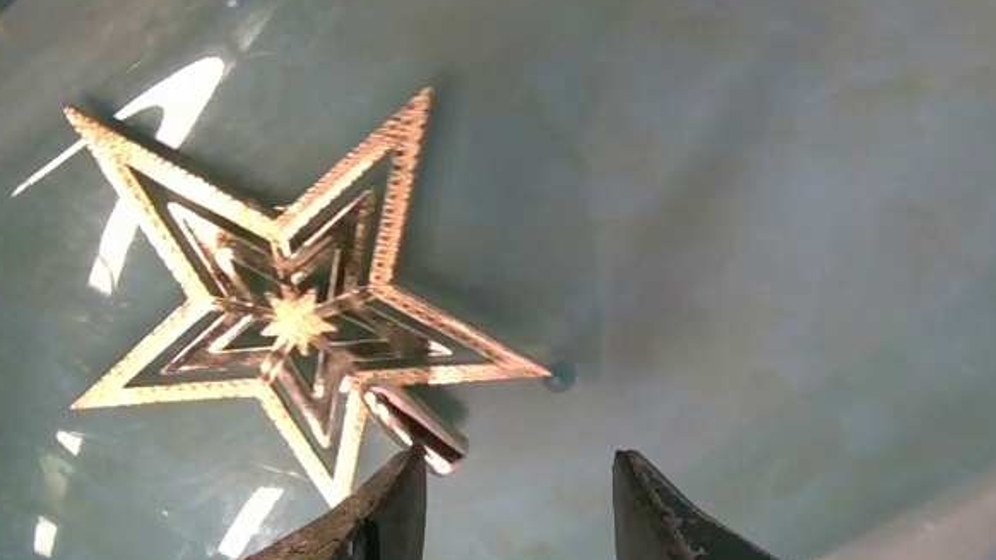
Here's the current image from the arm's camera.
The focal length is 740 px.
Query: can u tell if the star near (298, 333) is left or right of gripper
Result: left
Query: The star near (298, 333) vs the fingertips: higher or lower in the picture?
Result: higher
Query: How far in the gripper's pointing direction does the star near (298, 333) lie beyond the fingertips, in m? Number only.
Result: 0.021
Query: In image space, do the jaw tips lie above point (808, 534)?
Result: yes
